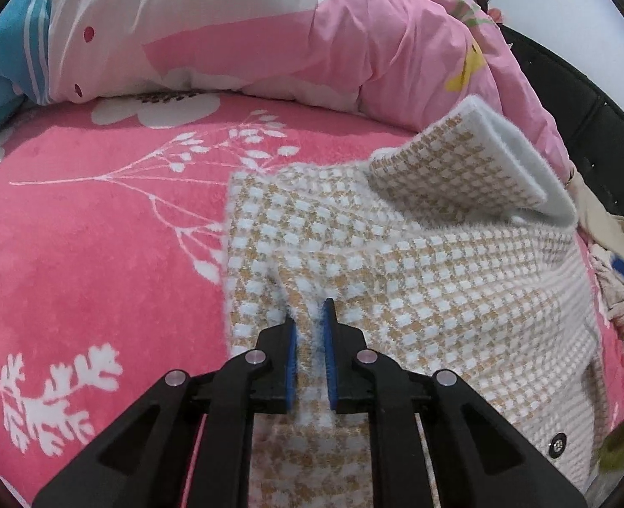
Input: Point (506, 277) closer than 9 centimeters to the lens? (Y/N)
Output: N
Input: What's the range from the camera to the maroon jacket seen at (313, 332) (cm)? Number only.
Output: Not in the image
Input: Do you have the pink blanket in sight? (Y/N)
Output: Y
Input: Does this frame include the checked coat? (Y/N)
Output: Y
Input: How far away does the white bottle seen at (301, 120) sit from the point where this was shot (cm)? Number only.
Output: Not in view
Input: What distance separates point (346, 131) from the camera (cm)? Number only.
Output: 27.4
